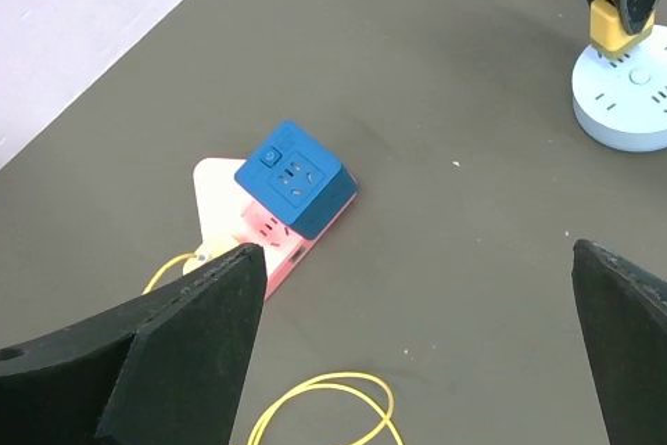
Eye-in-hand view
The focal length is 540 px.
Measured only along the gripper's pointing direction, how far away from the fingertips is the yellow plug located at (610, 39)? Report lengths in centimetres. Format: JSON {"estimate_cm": 24.3}
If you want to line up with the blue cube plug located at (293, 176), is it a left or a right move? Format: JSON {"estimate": "left"}
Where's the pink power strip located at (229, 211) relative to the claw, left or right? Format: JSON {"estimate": "left"}
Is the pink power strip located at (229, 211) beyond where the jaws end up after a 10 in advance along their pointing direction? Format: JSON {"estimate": false}
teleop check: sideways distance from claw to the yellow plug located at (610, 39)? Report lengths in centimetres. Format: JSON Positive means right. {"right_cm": 13.6}
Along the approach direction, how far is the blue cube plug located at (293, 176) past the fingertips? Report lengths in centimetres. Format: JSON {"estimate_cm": 16.8}
